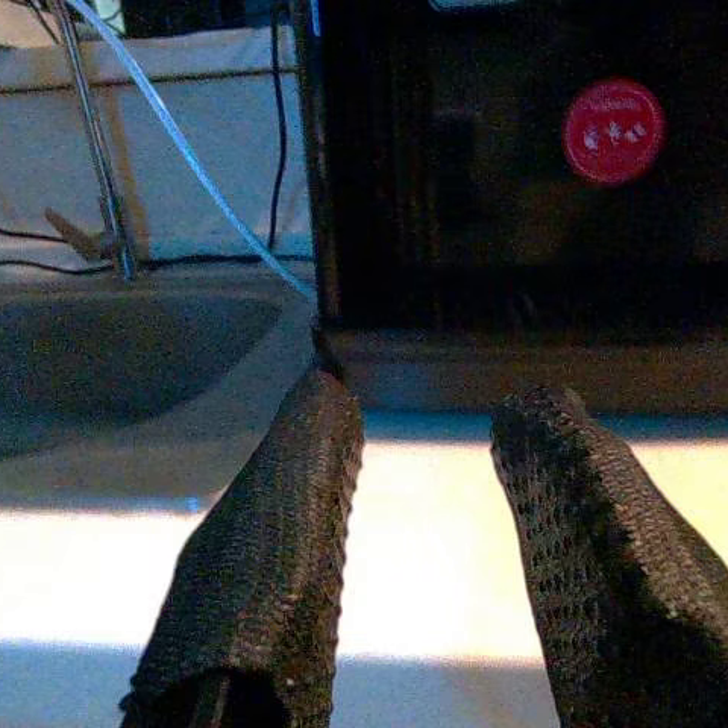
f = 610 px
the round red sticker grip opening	5 centimeters
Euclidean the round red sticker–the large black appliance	2 centimeters
